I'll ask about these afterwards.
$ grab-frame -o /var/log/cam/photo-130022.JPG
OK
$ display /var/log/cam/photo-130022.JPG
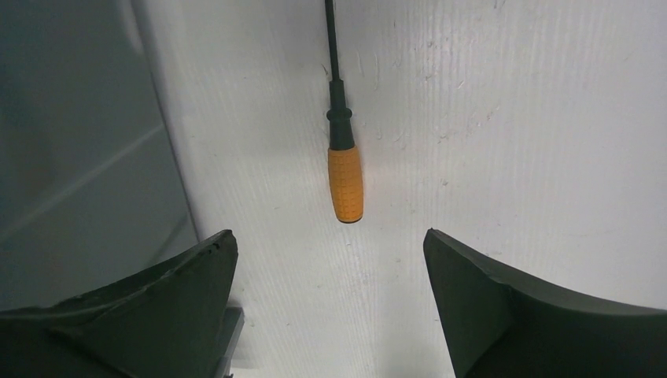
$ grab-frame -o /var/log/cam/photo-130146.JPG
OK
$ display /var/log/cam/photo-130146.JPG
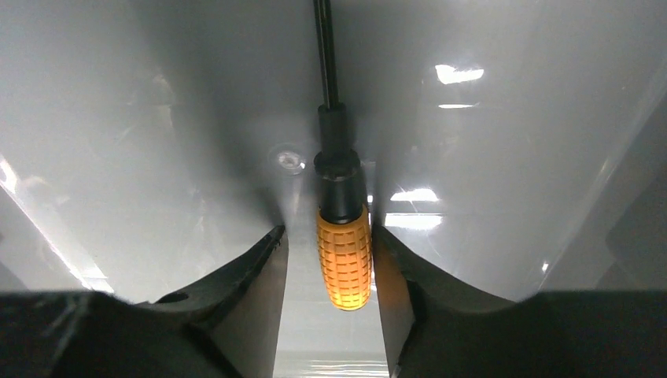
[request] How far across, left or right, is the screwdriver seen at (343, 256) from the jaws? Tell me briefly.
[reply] Should be 0.5 centimeters right.
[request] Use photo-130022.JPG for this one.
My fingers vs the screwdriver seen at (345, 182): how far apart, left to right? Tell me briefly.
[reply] That's 0.9 centimeters right.
